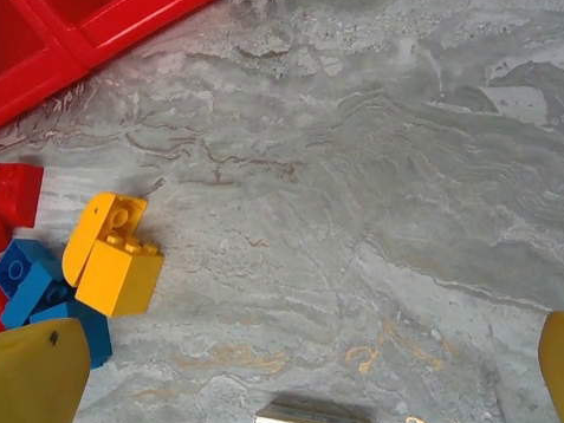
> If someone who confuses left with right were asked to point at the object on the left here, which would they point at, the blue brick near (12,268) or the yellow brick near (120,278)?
the yellow brick
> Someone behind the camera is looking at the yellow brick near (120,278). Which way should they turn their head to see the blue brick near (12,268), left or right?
left
